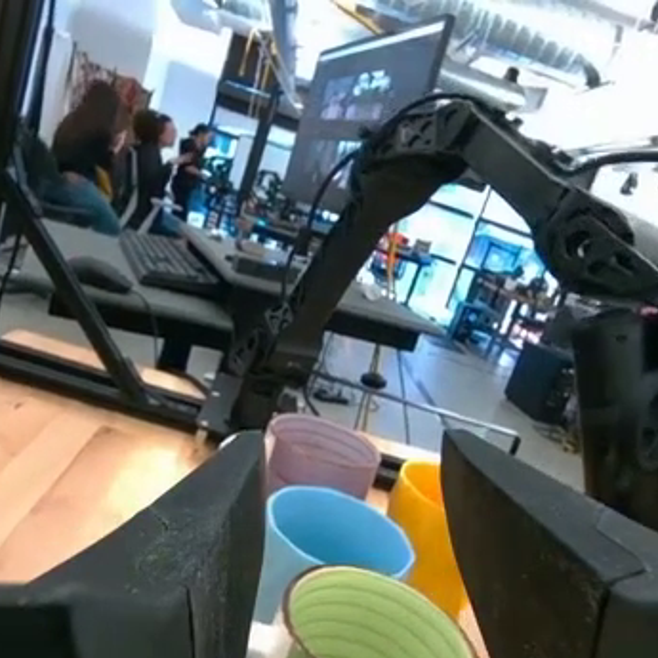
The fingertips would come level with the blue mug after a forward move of 0.221 metres.
